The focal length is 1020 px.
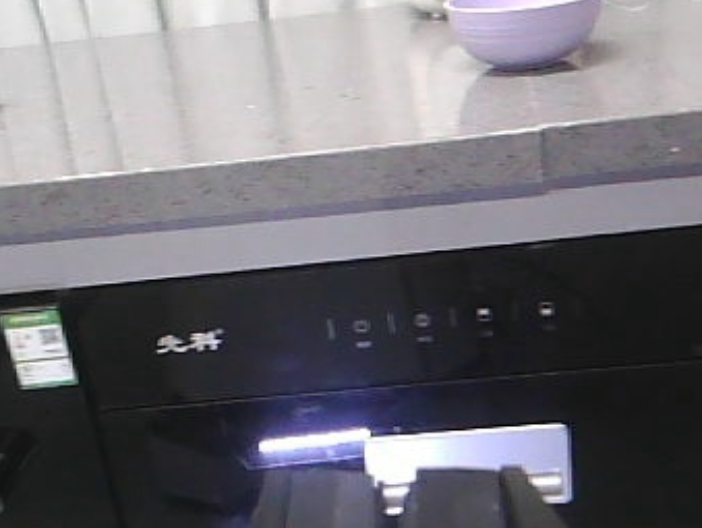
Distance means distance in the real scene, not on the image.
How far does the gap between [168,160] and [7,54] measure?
2.190 feet

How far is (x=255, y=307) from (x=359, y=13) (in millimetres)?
598

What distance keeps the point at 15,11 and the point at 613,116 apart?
0.931 metres

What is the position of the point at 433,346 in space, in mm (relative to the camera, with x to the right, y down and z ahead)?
(64, 64, 791)

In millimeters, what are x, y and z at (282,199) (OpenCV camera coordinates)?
(-49, -46, 740)

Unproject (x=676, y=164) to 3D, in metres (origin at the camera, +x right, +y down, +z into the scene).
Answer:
(0.227, -0.070, 0.708)

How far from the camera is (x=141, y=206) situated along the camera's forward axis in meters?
0.751

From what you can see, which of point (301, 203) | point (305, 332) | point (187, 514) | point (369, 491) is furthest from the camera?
point (187, 514)

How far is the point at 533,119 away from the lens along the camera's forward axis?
0.724 metres

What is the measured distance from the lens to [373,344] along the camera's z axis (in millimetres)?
794

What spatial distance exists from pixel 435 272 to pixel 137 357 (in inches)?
9.66

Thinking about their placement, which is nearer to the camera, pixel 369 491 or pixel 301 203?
pixel 369 491

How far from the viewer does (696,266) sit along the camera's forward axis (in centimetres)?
74.7

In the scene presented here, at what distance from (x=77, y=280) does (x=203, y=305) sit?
0.097m

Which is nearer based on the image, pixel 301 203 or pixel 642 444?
pixel 301 203

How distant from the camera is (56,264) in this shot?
2.578ft

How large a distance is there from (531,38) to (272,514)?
2.517 ft

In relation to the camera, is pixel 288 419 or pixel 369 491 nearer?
pixel 369 491

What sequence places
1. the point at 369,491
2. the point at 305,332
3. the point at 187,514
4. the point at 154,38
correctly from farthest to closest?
the point at 154,38
the point at 187,514
the point at 305,332
the point at 369,491

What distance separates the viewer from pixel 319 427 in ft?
2.707

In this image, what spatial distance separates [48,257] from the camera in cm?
78.5

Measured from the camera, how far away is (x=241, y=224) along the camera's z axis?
0.759m

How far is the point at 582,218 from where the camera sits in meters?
0.738
